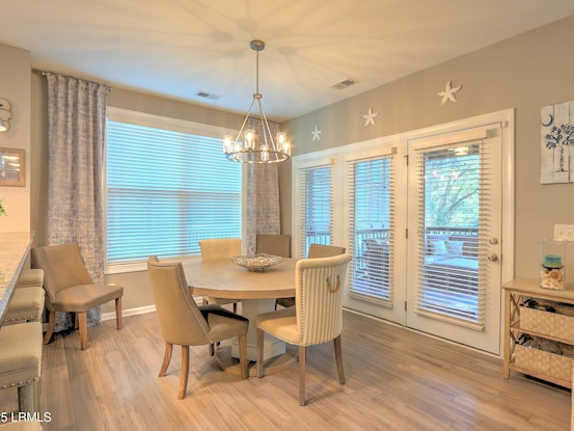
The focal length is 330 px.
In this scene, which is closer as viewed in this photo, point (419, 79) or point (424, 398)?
point (424, 398)

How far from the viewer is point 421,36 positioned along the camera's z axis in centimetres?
268

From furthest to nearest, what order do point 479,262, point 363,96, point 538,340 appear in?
point 363,96 → point 479,262 → point 538,340

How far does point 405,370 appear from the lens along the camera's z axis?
8.53 feet

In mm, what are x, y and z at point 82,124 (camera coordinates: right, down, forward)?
(-2210, -991, 3643)

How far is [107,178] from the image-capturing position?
12.9ft

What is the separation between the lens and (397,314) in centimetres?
357

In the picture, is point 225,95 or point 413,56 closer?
point 413,56

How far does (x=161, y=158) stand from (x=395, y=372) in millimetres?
3623

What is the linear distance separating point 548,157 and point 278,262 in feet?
7.62

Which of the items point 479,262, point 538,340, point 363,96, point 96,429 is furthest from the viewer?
point 363,96

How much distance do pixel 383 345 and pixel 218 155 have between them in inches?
130

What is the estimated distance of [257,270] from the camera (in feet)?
9.27

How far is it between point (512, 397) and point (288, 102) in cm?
383

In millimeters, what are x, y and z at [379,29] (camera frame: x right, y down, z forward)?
(743, -1490, 2581)

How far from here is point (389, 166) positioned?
364cm

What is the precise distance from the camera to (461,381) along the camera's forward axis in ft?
7.87

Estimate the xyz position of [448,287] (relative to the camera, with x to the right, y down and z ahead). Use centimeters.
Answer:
(158, 70, 310)

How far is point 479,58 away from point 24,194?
4.36 meters

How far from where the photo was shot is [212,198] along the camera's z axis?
15.5 ft

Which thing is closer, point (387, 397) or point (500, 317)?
point (387, 397)

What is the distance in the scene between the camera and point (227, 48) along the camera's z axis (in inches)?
116

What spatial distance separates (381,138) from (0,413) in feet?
12.8
